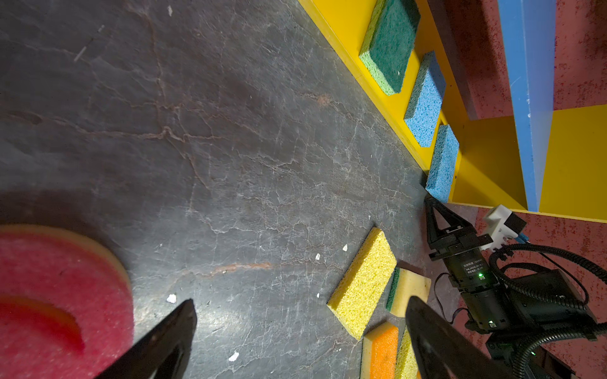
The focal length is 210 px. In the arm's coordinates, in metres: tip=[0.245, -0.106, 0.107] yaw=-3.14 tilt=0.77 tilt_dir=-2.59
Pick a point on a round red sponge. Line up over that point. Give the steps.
Round red sponge: at (66, 297)
Spot straight below the gripper: (219, 246)
Offset right in the picture ≈ -0.078 m
Offset up in the picture ≈ 0.006 m (measured in the arm's xy plane; from this camera angle, the point appears below the landing spot)
Picture right, in the arm's axes = (cos(yaw), sin(yaw)) = (cos(-3.14), sin(-3.14)) = (-1.000, -0.002)
Picture up, in the arm's axes = (-sin(yaw), cos(yaw)) = (0.002, -1.000)
Move = offset right × picture right + offset up × picture up = -0.078 × (-1.000, -0.002) + 0.006 × (0.002, -1.000) = (0.078, -0.006) m
Goal = tip + move = (0.245, -0.106) + (0.078, -0.006) = (0.323, -0.112) m
Distance to move = √(0.078² + (-0.006)²) = 0.078 m
Lined up to begin with (within 0.02 m)? 0.078 ≥ 0.02, so no
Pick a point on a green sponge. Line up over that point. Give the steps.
Green sponge: at (386, 49)
Spot straight below the gripper: (219, 246)
Offset right in the picture ≈ 0.181 m
Offset up in the picture ≈ 0.184 m
Picture right, in the arm's axes = (cos(yaw), sin(yaw)) = (cos(-3.14), sin(-3.14)) = (-1.000, -0.002)
Picture up, in the arm's axes = (-sin(yaw), cos(yaw)) = (0.002, -1.000)
Move = offset right × picture right + offset up × picture up = 0.181 × (-1.000, -0.002) + 0.184 × (0.002, -1.000) = (-0.181, -0.184) m
Goal = tip + move = (0.245, -0.106) + (-0.181, -0.184) = (0.064, -0.290) m
Distance to move = √((-0.181)² + (-0.184)²) = 0.258 m
Lined up to begin with (within 0.02 m)? 0.258 ≥ 0.02, so no
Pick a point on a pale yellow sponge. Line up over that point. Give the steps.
Pale yellow sponge: at (352, 302)
Spot straight below the gripper: (219, 246)
Offset right in the picture ≈ 0.156 m
Offset up in the picture ≈ -0.098 m
Picture right, in the arm's axes = (cos(yaw), sin(yaw)) = (cos(-3.14), sin(-3.14)) = (-1.000, -0.002)
Picture up, in the arm's axes = (-sin(yaw), cos(yaw)) = (0.002, -1.000)
Move = offset right × picture right + offset up × picture up = 0.156 × (-1.000, -0.002) + (-0.098) × (0.002, -1.000) = (-0.156, 0.098) m
Goal = tip + move = (0.245, -0.106) + (-0.156, 0.098) = (0.089, -0.008) m
Distance to move = √((-0.156)² + 0.098²) = 0.184 m
Lined up to begin with (within 0.02 m)? 0.184 ≥ 0.02, so no
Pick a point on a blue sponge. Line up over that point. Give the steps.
Blue sponge: at (424, 101)
Spot straight below the gripper: (219, 246)
Offset right in the picture ≈ 0.303 m
Offset up in the picture ≈ 0.152 m
Picture right, in the arm's axes = (cos(yaw), sin(yaw)) = (cos(-3.14), sin(-3.14)) = (-1.000, -0.002)
Picture up, in the arm's axes = (-sin(yaw), cos(yaw)) = (0.002, -1.000)
Move = offset right × picture right + offset up × picture up = 0.303 × (-1.000, -0.002) + 0.152 × (0.002, -1.000) = (-0.303, -0.153) m
Goal = tip + move = (0.245, -0.106) + (-0.303, -0.153) = (-0.058, -0.259) m
Distance to move = √((-0.303)² + (-0.153)²) = 0.339 m
Lined up to begin with (within 0.02 m)? 0.339 ≥ 0.02, so no
